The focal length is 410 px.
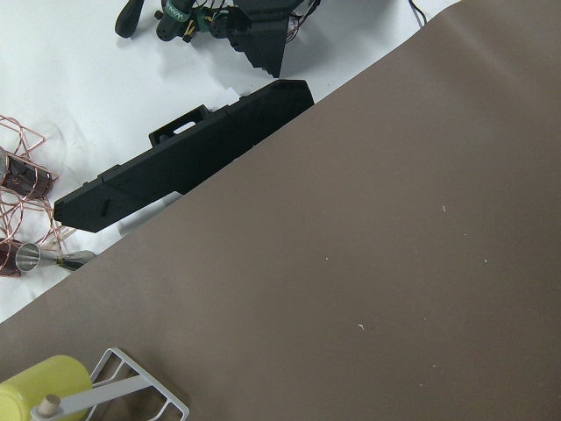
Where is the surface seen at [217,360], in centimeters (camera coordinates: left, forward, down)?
(7.6, 49.1, 17.8)

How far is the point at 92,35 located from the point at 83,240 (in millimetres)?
398

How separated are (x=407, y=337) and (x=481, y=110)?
27.8 cm

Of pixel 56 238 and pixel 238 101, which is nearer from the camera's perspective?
pixel 238 101

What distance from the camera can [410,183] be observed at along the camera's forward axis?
1.582 ft

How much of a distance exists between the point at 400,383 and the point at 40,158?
703 mm

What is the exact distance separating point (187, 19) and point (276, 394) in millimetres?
556

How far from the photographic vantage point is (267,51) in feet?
1.961

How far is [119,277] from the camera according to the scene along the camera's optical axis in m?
0.544

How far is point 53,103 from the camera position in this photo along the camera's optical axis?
0.765m

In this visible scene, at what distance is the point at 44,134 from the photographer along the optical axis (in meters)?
0.753

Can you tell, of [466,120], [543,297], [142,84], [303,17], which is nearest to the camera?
[543,297]

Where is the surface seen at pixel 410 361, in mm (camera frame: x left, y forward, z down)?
(-141, 442, 162)

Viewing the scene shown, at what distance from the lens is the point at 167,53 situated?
727mm

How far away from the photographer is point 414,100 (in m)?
0.502

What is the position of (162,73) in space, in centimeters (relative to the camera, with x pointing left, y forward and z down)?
(20.9, 72.1, -24.7)

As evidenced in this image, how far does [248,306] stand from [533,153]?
0.373 metres

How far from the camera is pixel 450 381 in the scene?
429 millimetres

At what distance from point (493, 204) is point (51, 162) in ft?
2.346

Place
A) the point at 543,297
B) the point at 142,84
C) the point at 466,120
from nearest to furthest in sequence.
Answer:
the point at 543,297
the point at 466,120
the point at 142,84

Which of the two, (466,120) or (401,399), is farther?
(466,120)

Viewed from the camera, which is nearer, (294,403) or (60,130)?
(294,403)

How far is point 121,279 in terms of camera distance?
0.543 metres
